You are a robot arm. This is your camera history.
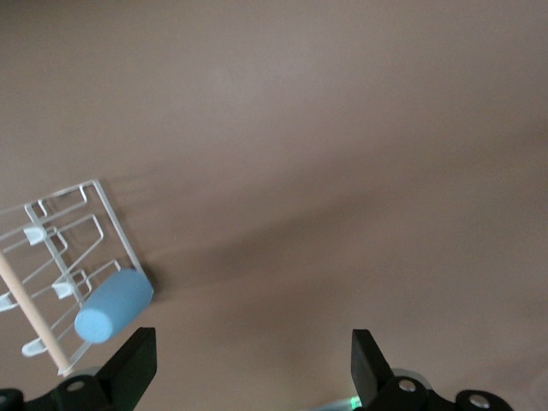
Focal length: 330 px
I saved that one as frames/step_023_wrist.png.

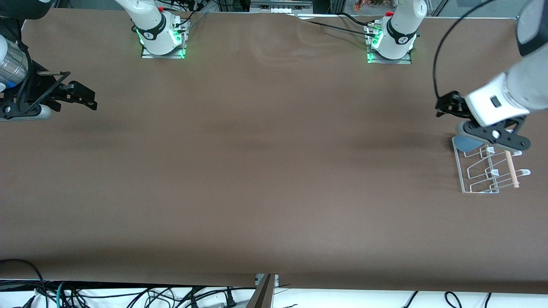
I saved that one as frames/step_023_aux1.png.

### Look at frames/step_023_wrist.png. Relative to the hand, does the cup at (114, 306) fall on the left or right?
Hmm, left.

